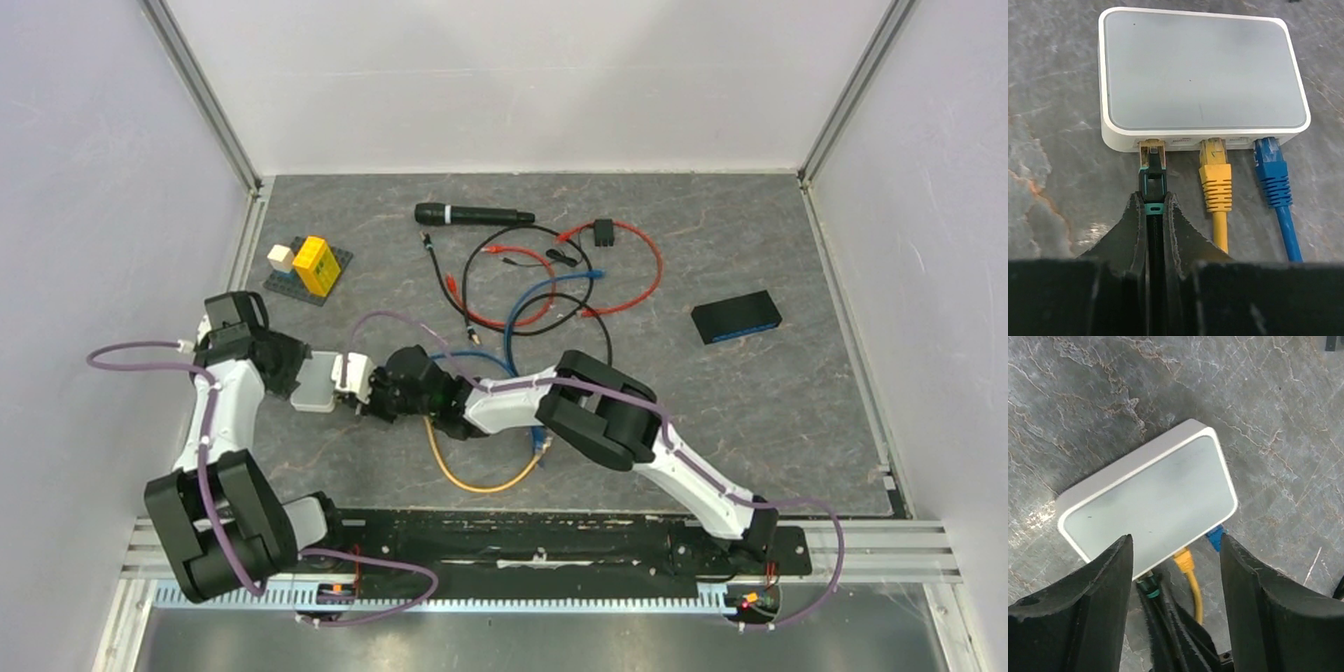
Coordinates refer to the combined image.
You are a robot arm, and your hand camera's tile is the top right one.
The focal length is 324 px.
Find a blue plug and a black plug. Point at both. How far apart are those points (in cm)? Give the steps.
Blue plug: pixel (1271, 170), depth ≈ 15.6 cm
Black plug: pixel (1152, 165), depth ≈ 14.1 cm
Difference in the image plane ≈ 5.7 cm
Depth difference = 15.6 − 14.1 = 1.5 cm
Distance = √(difference in the image plane² + depth difference²) = √(5.7² + 1.5²) = 5.9 cm
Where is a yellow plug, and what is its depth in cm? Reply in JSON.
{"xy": [1214, 173], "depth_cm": 15.0}
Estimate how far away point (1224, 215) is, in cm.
15.0
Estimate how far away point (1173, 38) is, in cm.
15.9
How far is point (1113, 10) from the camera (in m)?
0.157
